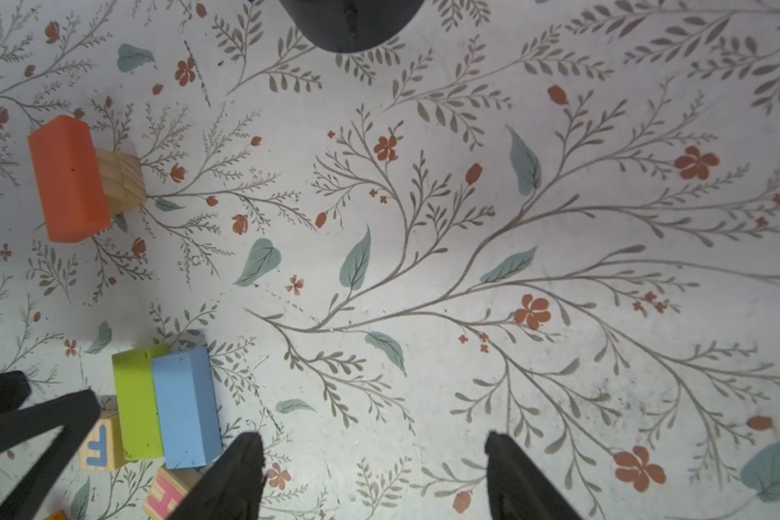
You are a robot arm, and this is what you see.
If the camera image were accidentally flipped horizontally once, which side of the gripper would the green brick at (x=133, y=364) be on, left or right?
Right.
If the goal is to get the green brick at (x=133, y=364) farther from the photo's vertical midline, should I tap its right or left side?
Right.
